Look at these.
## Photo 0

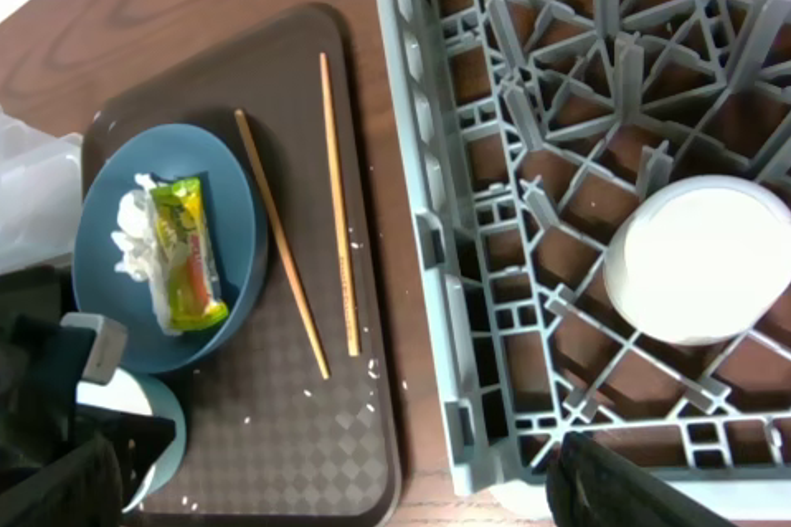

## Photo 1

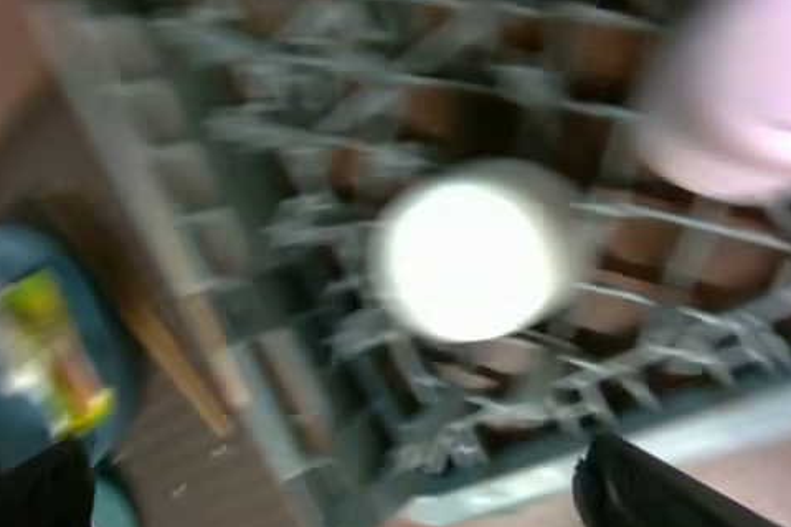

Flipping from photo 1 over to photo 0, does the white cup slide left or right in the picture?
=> right
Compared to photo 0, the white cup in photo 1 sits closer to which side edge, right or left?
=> left
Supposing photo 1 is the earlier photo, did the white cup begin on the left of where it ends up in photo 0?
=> yes
